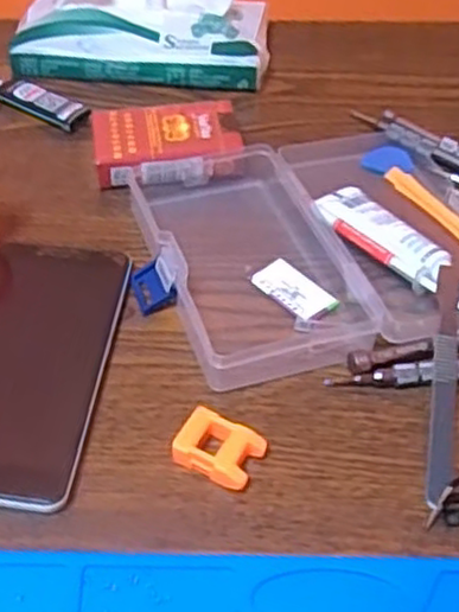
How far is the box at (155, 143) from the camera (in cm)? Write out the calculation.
Endpoints: (93, 159), (241, 135)
Actual size: about 9.0 cm
Size in the image = sqrt((241 - 93)^2 + (159 - 135)^2) = 150 px
Focal length: about 800 px
Depth = focal length * actual size / size in the image = 800 * 9.0 / 150 = 48.0 cm
